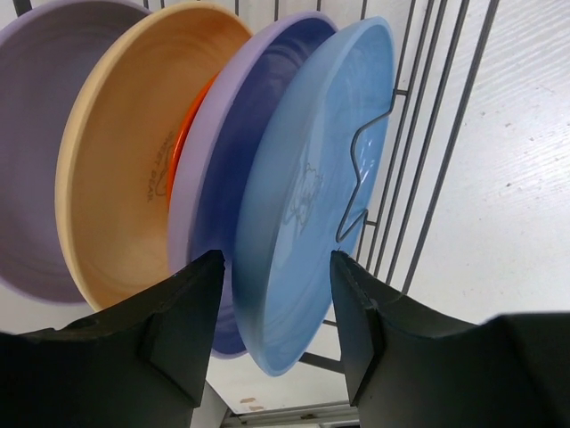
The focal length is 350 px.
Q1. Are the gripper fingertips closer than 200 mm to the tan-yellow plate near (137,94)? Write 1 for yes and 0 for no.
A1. 1

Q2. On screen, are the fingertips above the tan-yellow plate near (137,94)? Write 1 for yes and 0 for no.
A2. 0

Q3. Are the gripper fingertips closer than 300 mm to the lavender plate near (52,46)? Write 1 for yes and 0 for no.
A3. 1

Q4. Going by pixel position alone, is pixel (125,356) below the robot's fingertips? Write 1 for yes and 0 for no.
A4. 1

